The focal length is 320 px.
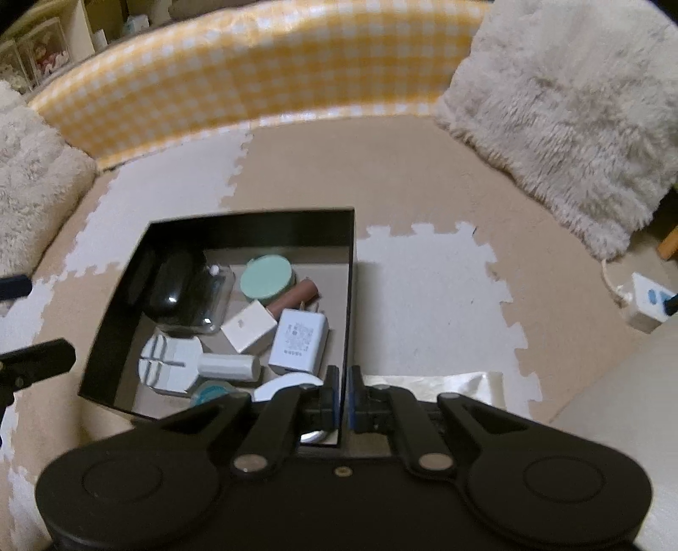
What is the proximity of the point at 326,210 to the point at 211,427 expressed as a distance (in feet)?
0.658

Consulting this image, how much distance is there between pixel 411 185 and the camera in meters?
0.359

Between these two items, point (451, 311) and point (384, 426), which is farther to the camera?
point (451, 311)

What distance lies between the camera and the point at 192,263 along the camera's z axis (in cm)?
25.0

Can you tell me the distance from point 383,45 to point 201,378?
1.583 ft

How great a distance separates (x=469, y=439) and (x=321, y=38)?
488 millimetres

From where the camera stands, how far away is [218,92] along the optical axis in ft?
1.327

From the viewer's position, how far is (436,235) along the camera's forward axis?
311 mm

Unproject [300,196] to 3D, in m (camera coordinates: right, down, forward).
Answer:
(-0.054, -0.115, 0.358)

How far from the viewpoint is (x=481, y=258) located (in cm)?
29.2

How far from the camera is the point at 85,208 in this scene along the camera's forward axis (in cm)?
41.2

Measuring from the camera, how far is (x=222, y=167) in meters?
0.414

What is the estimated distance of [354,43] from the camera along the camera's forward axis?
351mm

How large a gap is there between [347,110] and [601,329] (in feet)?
1.597

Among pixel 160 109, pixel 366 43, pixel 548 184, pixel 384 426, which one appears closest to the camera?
pixel 384 426

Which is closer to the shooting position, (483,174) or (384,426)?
(384,426)

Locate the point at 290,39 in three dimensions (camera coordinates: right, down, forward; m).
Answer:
(-0.078, -0.361, 0.334)

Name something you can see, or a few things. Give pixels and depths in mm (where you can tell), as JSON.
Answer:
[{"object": "white cylinder", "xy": [229, 367], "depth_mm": 212}, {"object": "white plug adapter", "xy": [299, 337], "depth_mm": 226}, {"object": "yellow checked bumper", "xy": [254, 72], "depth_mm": 381}, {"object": "glossy black case", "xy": [174, 288], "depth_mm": 233}, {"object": "brown tube", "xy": [295, 297], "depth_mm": 255}, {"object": "white power strip", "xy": [648, 301]}]
